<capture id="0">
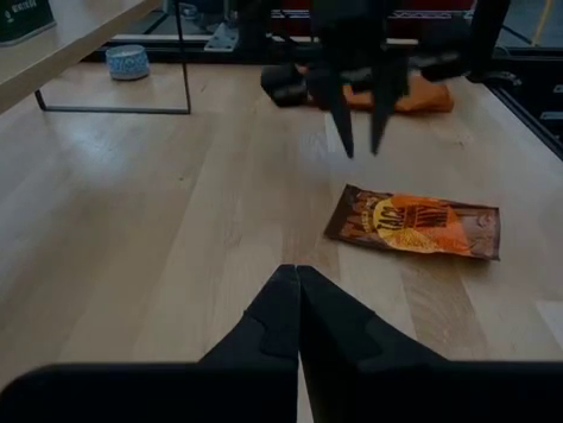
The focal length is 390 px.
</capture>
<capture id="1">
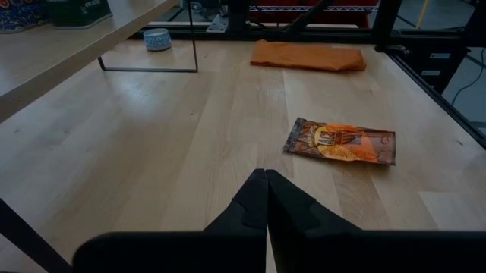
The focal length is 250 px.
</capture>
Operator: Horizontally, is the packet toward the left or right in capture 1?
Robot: right
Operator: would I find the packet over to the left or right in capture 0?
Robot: right
